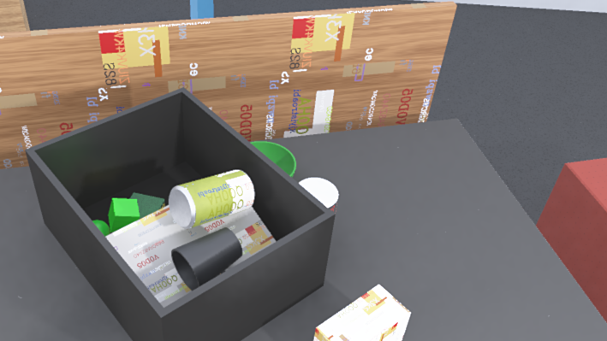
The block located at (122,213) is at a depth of 103.9 cm.
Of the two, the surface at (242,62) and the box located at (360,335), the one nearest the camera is the box located at (360,335).
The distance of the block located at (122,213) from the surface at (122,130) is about 15.7 cm.
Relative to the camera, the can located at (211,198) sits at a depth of 95.0 cm.
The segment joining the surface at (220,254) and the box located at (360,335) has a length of 22.7 cm.
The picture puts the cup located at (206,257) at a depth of 91.4 cm.
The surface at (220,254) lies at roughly 92.8 cm from the camera.
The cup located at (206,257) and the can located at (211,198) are 9.0 cm apart.
